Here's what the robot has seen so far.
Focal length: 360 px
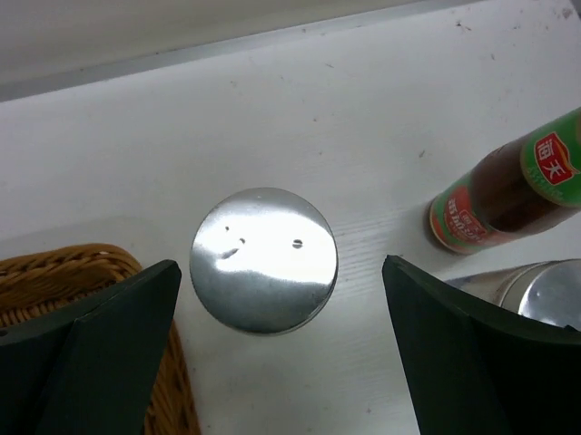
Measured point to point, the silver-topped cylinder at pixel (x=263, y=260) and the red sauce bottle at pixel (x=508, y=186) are 13.2 cm apart.
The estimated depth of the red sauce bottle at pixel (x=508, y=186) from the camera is 18.0 cm.
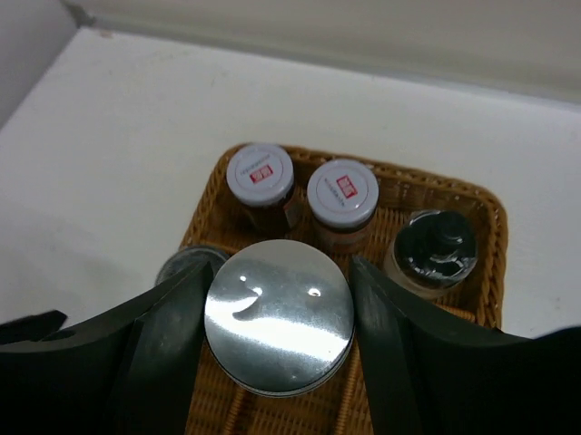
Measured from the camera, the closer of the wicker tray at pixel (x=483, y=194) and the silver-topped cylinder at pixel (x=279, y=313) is the silver-topped cylinder.
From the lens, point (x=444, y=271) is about 25.4 cm away.
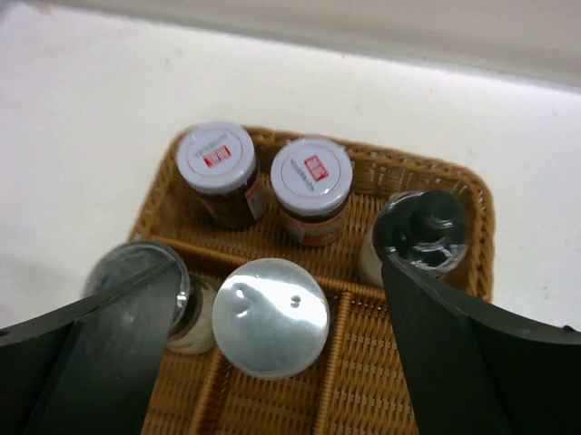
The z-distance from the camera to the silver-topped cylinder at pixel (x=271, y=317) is 17.3 cm.
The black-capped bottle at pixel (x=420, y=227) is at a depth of 21.2 cm.
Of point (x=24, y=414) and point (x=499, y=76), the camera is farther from point (x=499, y=76).
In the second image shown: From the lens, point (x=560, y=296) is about 34.8 cm away.
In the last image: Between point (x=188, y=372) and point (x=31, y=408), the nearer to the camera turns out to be point (x=31, y=408).
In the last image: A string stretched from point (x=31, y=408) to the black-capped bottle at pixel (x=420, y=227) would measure 19.5 cm.
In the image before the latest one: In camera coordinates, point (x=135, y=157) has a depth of 48.3 cm.
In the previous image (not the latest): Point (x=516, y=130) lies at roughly 42.8 cm from the camera.
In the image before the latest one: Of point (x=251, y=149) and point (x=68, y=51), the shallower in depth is point (x=251, y=149).
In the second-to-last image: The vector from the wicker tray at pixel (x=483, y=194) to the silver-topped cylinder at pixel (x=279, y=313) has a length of 28.1 cm.
